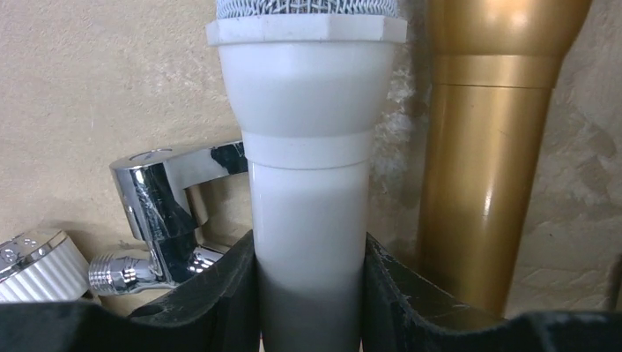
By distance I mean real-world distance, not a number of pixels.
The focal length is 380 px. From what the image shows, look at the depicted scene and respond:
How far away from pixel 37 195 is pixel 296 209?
0.462 ft

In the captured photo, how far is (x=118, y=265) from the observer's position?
153mm

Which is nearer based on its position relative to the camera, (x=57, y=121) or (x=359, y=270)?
(x=359, y=270)

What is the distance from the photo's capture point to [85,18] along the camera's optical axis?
0.153 m

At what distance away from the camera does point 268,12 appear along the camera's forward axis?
0.079 metres

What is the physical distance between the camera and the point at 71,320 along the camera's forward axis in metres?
0.033

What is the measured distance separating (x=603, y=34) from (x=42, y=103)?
0.218 m

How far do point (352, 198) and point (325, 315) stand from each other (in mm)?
34

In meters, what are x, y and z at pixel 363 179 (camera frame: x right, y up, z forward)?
(0.014, -0.001, 0.099)

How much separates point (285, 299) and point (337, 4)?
0.240 feet

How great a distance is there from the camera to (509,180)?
4.44 inches

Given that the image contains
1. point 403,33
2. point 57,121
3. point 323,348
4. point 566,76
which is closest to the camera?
point 403,33

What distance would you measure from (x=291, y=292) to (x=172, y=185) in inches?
2.47

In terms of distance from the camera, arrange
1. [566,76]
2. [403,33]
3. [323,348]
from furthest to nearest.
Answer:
[566,76] → [323,348] → [403,33]

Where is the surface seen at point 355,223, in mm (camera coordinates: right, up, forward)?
(12, -13, 100)

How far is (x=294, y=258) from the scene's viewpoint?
0.323 feet

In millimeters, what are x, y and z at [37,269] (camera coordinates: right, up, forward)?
(-103, -35, 142)

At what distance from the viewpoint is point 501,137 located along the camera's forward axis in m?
0.110

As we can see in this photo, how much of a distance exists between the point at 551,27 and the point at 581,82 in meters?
0.052

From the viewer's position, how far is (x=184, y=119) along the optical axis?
0.156 meters

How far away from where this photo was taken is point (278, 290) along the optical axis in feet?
0.339

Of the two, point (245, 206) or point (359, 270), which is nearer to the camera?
point (359, 270)

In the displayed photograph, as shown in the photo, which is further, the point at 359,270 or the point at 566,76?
the point at 566,76
